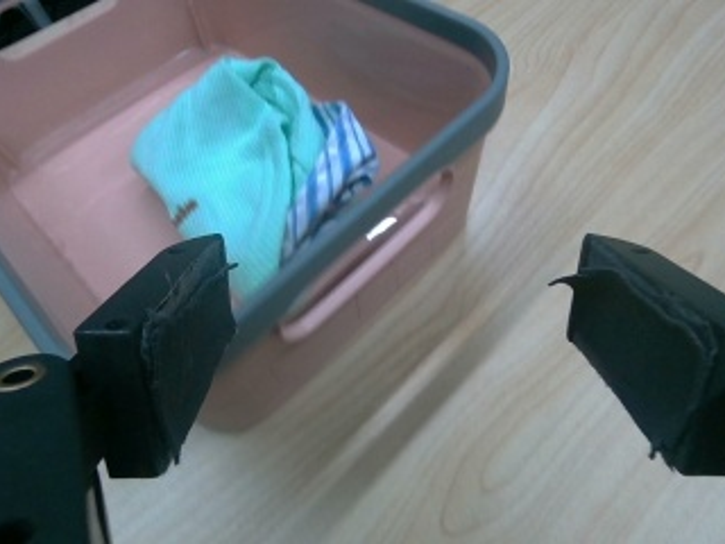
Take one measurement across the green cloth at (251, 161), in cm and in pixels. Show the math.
Real span ~ 8.5 cm
Opposite edges: (179, 228), (311, 107)
Span in the image = sqrt((311 - 179)**2 + (228 - 107)**2) = 179 px
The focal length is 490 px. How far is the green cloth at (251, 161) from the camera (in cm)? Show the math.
Distance = focal length * real span / span in the image = 490 * 8.5 / 179 = 23.3 cm
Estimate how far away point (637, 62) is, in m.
0.310
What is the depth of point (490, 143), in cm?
28.4
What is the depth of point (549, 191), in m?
0.263
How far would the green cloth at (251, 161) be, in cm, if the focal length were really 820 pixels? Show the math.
Distance = focal length * real span / span in the image = 820 * 8.5 / 179 = 38.9 cm
